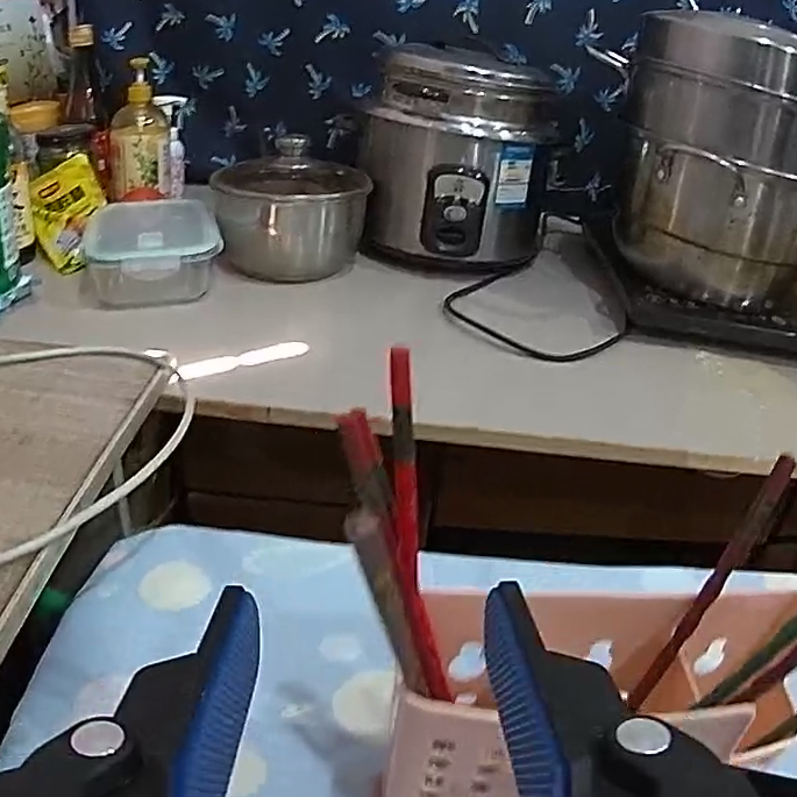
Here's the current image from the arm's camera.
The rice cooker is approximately 22.9 centimeters in width.
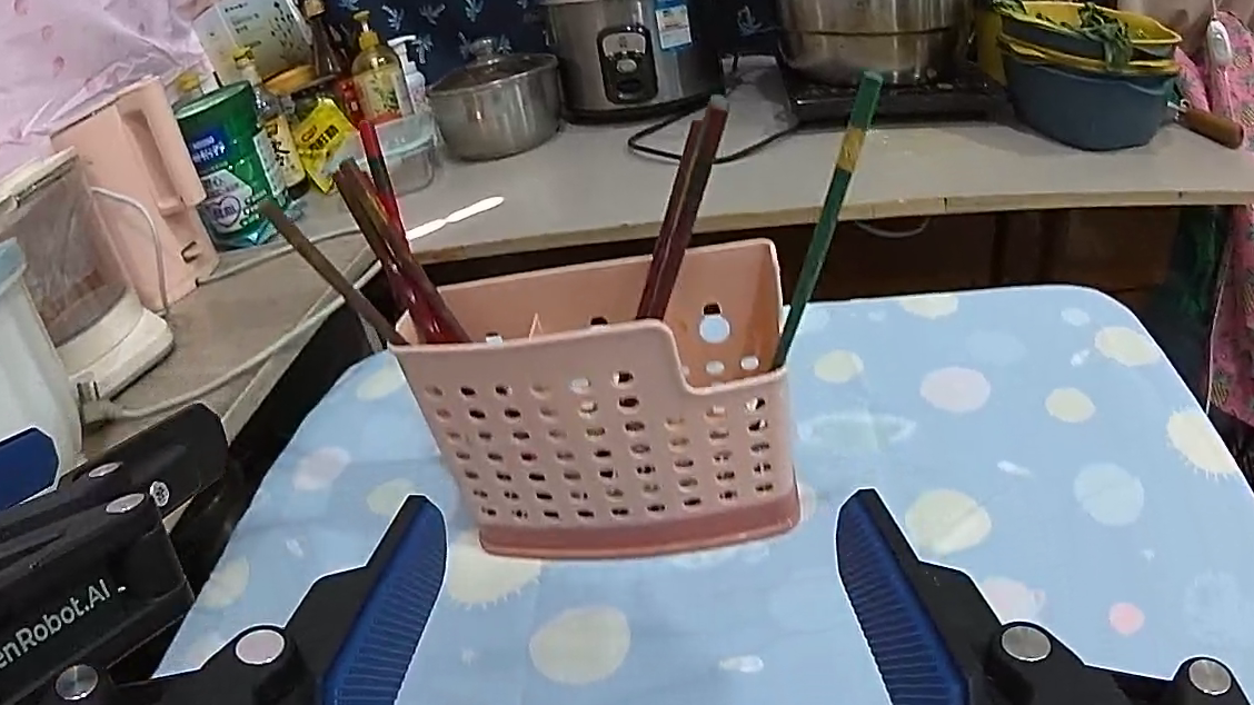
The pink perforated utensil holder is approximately 18.0 centimeters in width.
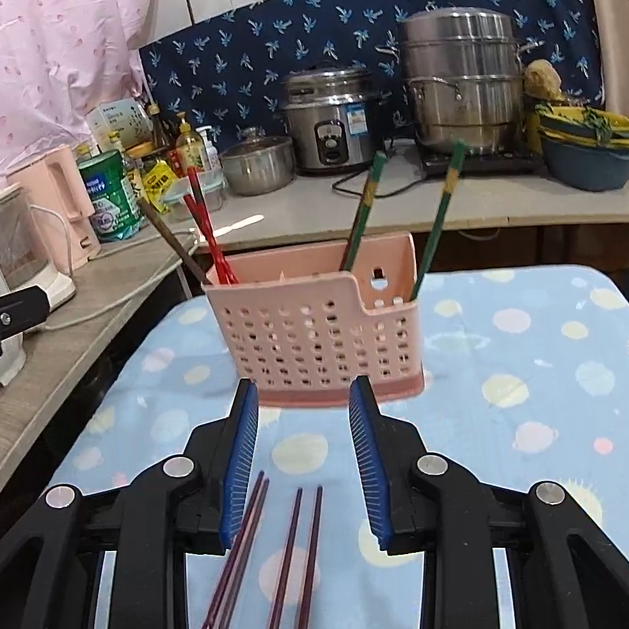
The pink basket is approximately 17.9 centimeters in width.
